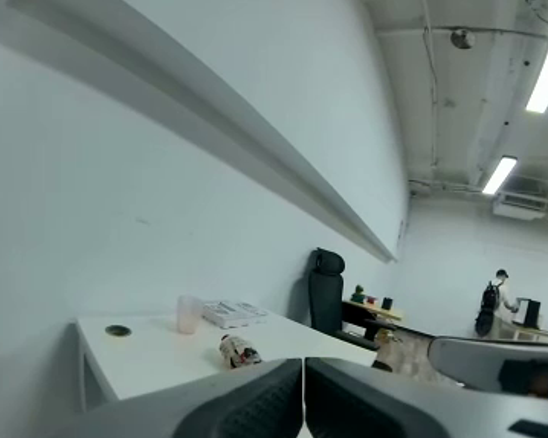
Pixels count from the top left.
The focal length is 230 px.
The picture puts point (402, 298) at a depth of 4.07 metres.
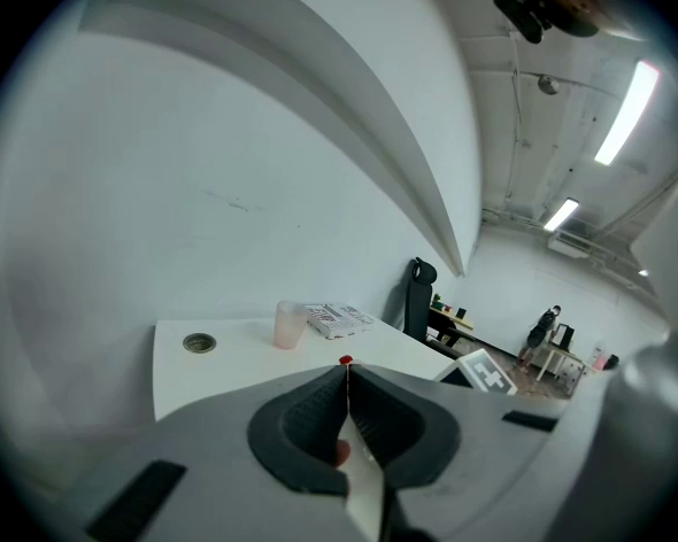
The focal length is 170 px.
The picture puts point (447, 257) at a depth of 2.11 metres.
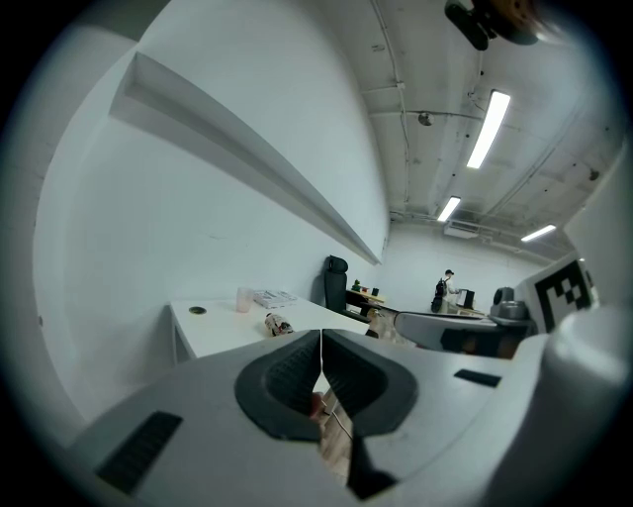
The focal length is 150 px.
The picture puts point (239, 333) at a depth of 0.44 metres.
